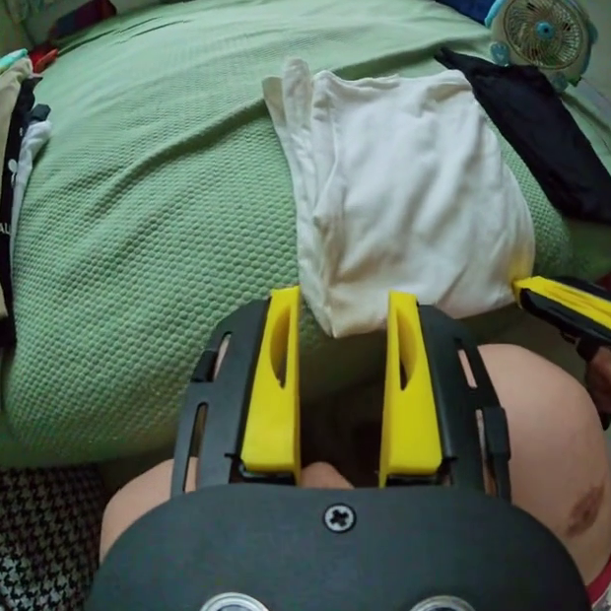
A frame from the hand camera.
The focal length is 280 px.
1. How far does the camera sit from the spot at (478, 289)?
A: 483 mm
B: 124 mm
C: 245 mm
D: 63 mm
C
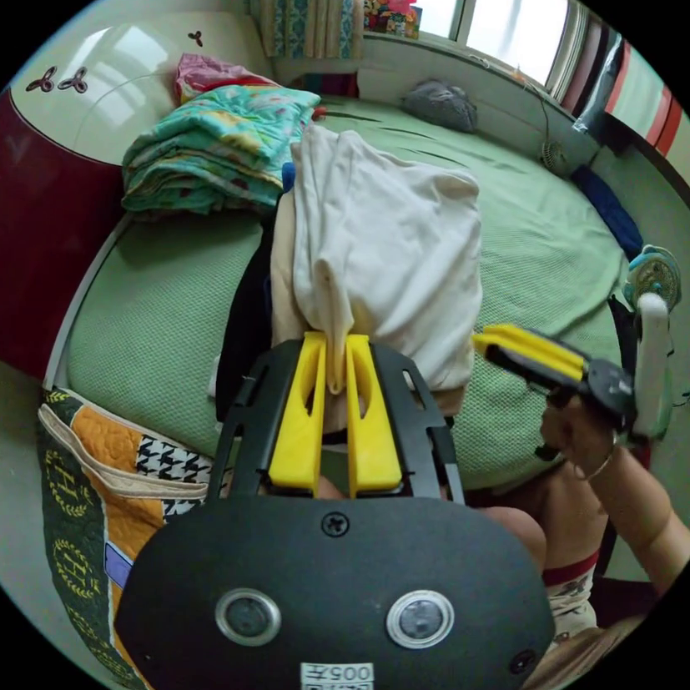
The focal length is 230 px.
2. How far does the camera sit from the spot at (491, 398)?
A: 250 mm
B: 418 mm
B
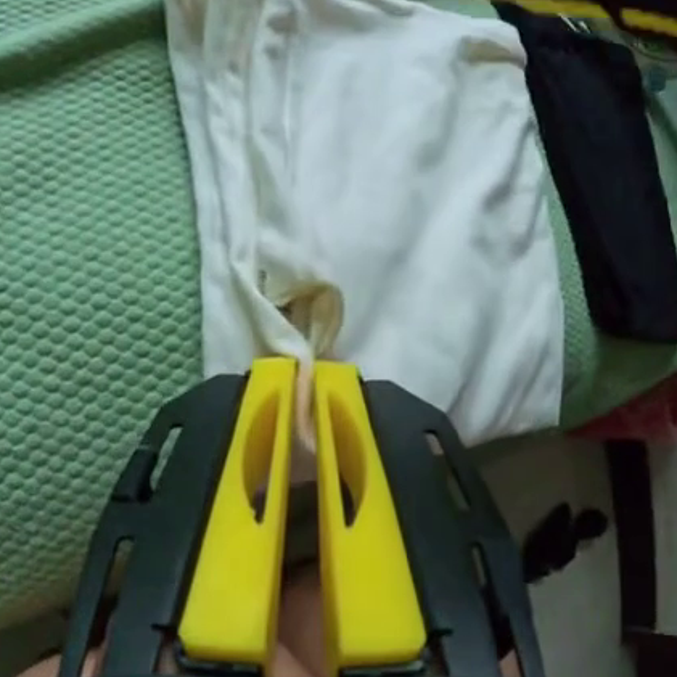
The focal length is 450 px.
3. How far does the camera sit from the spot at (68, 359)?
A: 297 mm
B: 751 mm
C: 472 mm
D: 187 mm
D
